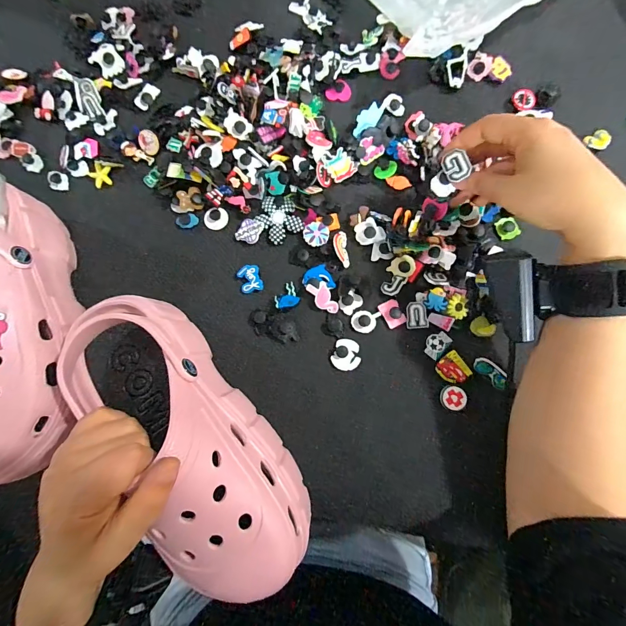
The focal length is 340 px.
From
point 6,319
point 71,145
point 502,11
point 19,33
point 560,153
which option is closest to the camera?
point 560,153

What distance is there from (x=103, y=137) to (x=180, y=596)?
578 mm

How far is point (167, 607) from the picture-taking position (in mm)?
447

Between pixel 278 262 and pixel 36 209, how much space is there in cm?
23.1

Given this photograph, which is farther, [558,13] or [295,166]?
[558,13]

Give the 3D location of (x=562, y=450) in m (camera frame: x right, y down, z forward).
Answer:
(0.177, 0.098, 0.241)

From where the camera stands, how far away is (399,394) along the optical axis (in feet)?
1.101

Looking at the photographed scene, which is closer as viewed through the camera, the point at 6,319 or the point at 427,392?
the point at 6,319

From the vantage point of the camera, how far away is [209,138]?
0.362 meters

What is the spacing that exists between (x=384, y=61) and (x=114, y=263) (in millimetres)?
372

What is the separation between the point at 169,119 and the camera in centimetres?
37.4

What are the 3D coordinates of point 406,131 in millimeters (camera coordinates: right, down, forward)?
(103, -200, 374)

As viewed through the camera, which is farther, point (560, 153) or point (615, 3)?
point (615, 3)

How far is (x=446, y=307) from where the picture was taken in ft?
1.061

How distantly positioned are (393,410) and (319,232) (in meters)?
0.193

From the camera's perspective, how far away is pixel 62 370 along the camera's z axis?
0.248 meters

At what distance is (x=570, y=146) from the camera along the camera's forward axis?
22.4 centimetres

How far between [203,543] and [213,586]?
0.035 m

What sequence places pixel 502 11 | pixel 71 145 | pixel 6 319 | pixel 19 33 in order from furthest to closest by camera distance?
pixel 19 33 → pixel 71 145 → pixel 502 11 → pixel 6 319

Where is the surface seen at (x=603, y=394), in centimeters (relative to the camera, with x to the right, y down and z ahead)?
(19.5, 5.5, 22.8)

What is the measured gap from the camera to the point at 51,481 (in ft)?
0.653

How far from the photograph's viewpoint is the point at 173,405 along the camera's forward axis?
224 mm

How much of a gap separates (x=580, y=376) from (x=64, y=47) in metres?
0.629
